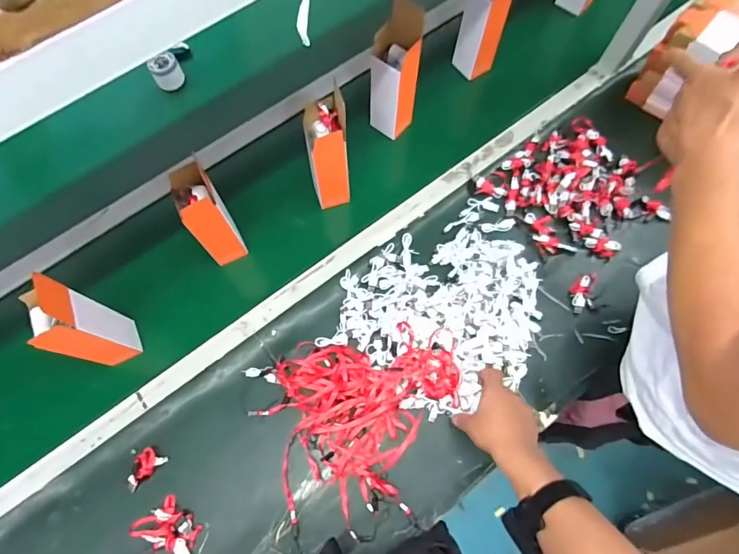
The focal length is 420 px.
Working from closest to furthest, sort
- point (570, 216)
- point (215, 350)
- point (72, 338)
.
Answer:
point (72, 338) → point (215, 350) → point (570, 216)

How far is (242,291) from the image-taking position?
0.897 meters

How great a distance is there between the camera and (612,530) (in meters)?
0.404

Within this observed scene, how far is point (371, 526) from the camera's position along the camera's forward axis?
611 mm

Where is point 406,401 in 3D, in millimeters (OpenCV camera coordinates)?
(58, 200, 671)

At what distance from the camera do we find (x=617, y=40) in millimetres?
857

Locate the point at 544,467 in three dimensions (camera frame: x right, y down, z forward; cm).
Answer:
(19.8, 21.7, 48.0)

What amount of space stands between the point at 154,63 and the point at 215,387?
65.9 centimetres

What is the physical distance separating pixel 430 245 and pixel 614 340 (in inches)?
13.56

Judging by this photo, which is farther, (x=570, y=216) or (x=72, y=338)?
(x=570, y=216)

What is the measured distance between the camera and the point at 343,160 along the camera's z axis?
2.220 feet

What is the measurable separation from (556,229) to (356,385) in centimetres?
46.9

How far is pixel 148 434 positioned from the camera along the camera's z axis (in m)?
0.654

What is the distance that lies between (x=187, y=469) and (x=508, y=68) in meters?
1.162

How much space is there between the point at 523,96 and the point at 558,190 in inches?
19.49

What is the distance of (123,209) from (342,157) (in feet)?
1.488

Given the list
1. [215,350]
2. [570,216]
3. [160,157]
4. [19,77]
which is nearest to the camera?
[19,77]

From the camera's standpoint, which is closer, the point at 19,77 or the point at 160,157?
the point at 19,77

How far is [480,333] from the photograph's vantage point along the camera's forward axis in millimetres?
689

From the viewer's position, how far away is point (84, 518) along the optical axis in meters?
0.616

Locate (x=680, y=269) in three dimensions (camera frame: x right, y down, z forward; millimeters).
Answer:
(285, -6, 397)

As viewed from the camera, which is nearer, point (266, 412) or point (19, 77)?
point (19, 77)

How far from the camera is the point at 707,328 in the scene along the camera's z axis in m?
0.355
